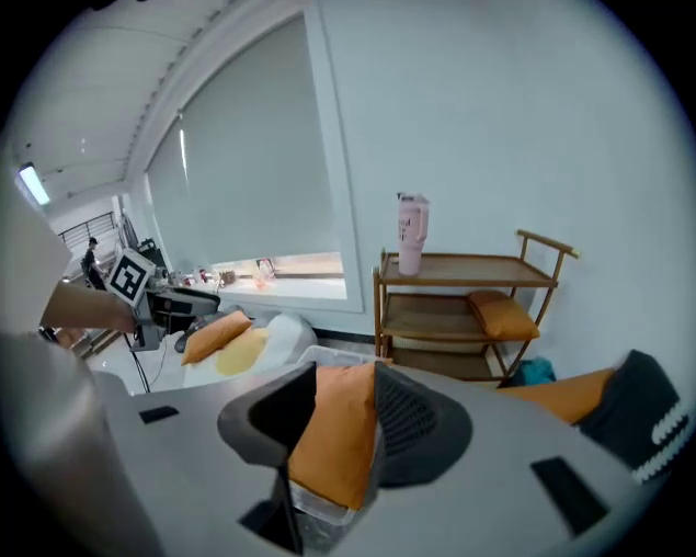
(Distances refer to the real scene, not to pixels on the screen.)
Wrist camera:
The vector from the point at (459, 200) to the point at (231, 190) has a length of 1.527m.
The vector from the point at (214, 170) to the point at (275, 360) has a length of 1.569m.
The vector from the point at (257, 370) to the point at (248, 294) has a length of 0.769m.
